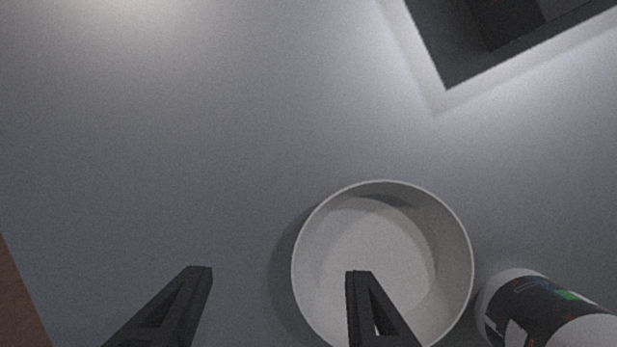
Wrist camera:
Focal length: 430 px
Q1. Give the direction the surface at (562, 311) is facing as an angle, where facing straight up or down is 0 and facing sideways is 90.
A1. 90°

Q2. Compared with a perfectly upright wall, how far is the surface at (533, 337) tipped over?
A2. 0°

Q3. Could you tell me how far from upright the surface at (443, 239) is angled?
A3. 28°

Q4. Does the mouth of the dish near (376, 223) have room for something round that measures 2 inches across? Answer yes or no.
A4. yes

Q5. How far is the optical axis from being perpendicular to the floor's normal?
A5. 87°

